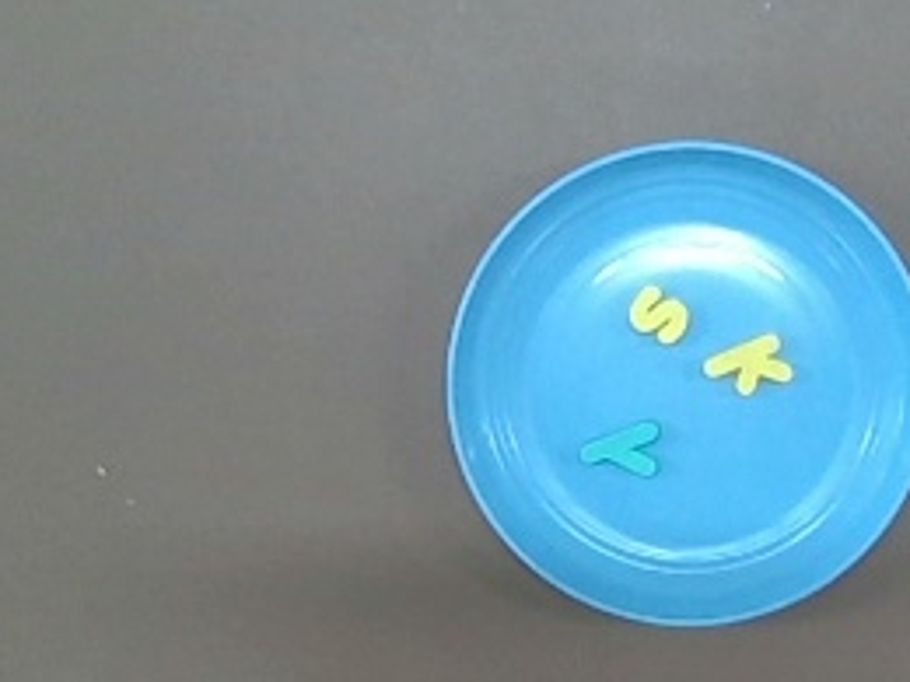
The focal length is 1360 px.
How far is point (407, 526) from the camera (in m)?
0.585
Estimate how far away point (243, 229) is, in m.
0.569
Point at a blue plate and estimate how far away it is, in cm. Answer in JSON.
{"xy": [558, 519], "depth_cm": 57.1}
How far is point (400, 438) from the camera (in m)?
0.580
